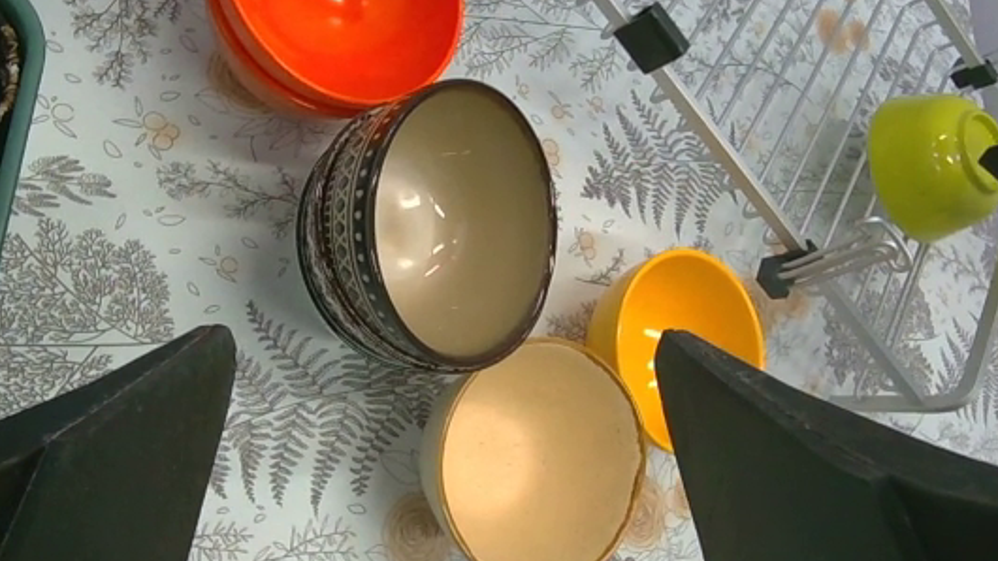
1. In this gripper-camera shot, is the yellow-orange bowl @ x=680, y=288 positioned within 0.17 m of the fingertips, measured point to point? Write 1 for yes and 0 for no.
0
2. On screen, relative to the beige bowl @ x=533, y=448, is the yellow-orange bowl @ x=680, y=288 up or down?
Up.
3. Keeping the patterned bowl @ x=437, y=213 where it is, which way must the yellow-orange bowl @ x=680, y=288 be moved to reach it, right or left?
Left.
